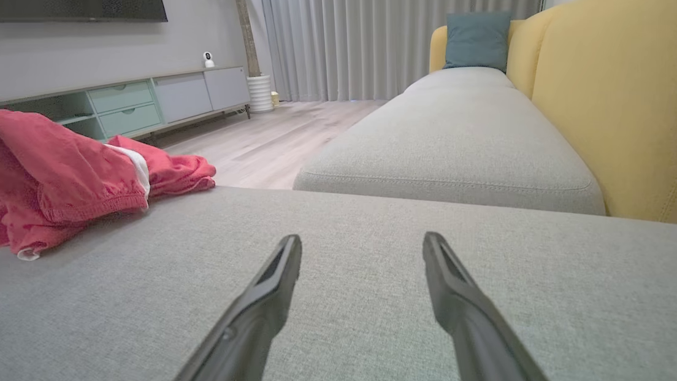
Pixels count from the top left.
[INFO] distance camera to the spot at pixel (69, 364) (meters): 0.18
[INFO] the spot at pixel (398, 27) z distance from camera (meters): 3.36
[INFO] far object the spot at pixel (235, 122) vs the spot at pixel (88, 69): spot at pixel (235, 122)
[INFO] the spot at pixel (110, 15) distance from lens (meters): 2.21
